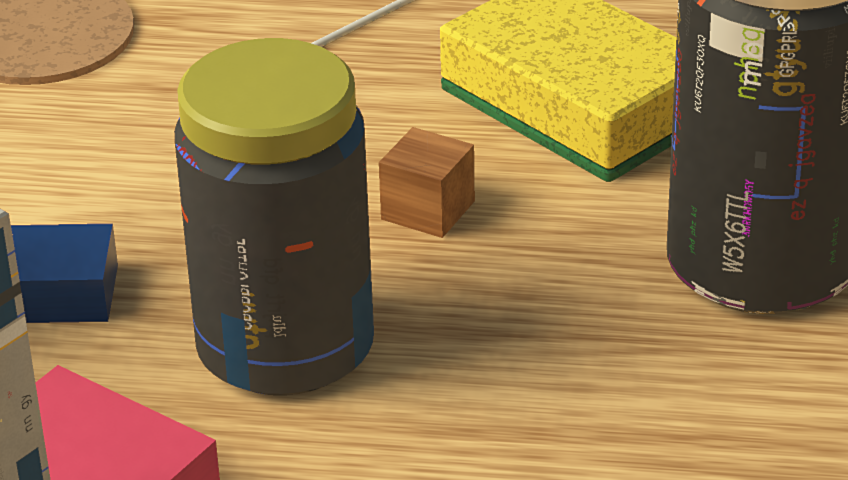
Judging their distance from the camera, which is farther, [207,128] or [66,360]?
[66,360]

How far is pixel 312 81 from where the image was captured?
851 mm

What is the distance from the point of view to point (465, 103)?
105.7 centimetres

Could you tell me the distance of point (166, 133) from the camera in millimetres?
1044

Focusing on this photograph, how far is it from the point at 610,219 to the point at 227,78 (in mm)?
203

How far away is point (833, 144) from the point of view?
884mm

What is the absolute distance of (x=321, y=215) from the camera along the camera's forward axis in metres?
0.851

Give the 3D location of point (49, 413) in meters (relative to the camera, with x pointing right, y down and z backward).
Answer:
(-0.132, 0.061, -0.849)

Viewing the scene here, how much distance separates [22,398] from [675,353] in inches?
12.04

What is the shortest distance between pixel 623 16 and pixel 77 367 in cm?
29.5

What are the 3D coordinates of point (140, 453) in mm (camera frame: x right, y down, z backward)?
(-98, 74, -831)

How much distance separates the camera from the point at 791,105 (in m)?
0.869

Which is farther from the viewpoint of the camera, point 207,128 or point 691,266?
point 691,266

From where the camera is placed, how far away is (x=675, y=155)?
0.919m

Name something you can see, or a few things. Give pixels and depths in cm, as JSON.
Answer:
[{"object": "sponge", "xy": [567, 78], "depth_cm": 101.0}, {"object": "jar", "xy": [275, 215], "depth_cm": 84.5}]

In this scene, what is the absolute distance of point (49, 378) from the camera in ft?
2.835

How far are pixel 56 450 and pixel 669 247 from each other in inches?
10.32
